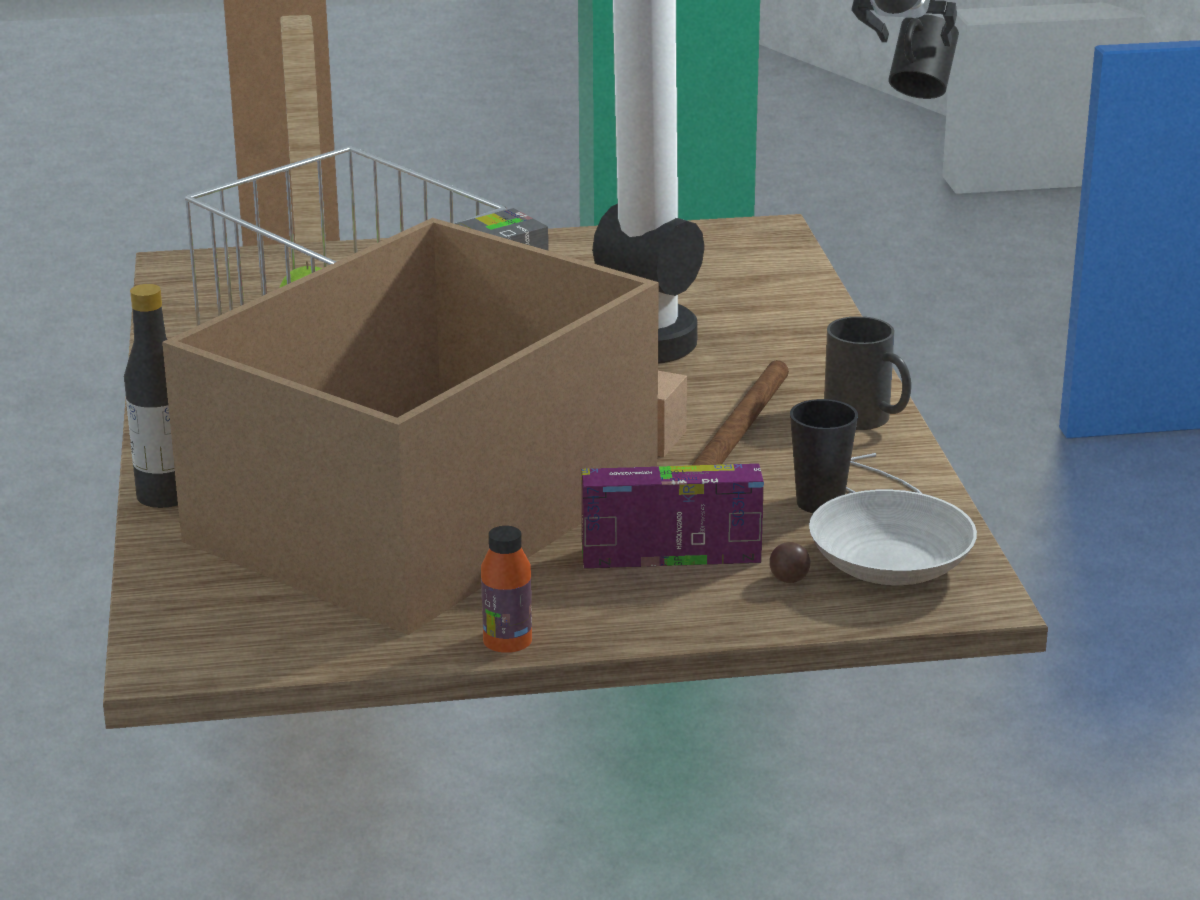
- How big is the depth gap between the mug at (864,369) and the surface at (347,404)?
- around 0.40 m
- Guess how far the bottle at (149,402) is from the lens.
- around 2.40 m
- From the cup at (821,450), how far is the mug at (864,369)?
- around 0.21 m
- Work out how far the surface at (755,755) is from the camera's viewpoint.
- around 3.49 m
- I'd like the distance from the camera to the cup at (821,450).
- around 2.40 m
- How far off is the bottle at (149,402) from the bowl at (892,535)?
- around 0.76 m
